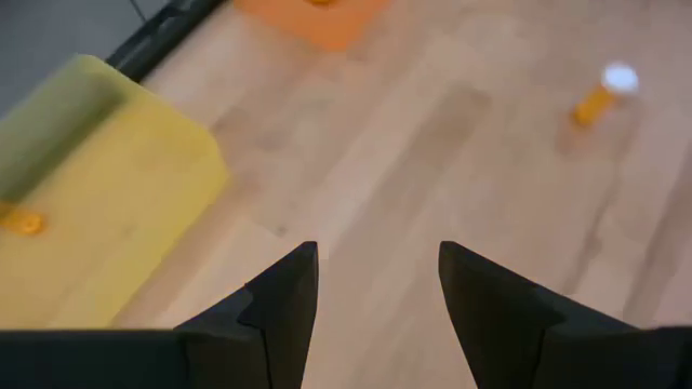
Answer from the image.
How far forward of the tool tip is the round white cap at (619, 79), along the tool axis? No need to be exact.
22 cm.

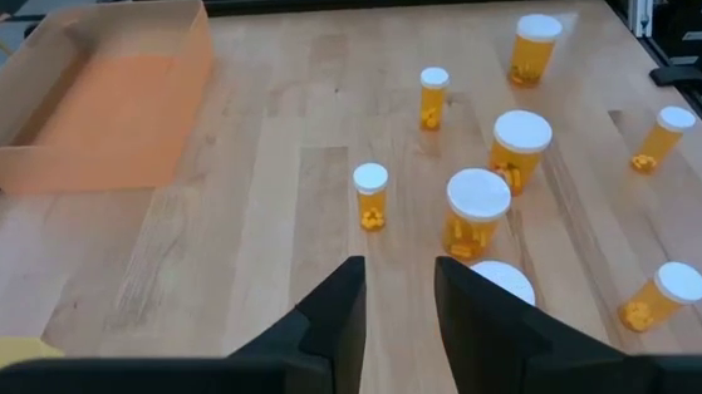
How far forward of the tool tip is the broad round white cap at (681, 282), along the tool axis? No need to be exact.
12 cm.

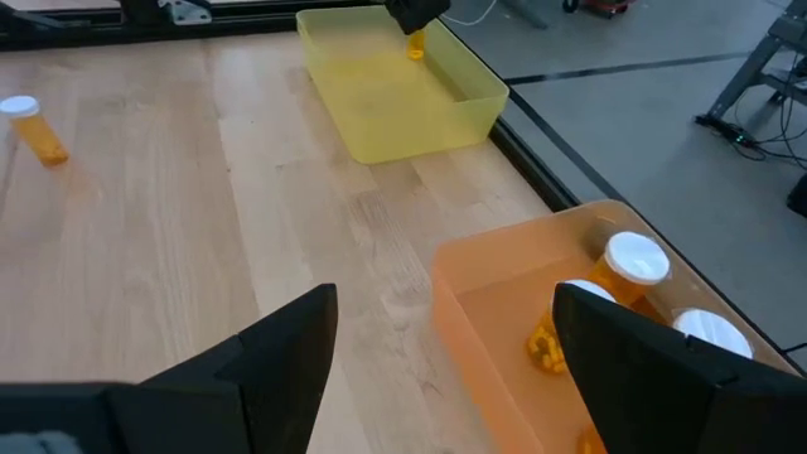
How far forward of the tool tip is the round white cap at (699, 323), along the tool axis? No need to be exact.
13 cm.

